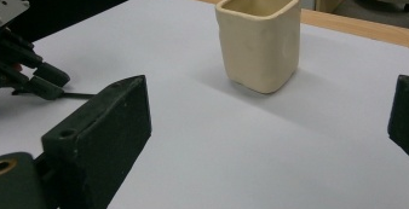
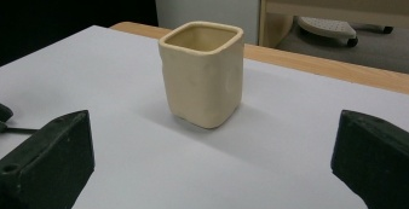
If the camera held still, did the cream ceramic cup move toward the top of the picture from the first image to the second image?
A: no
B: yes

A: no

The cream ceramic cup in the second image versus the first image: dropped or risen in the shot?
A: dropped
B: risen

A: dropped

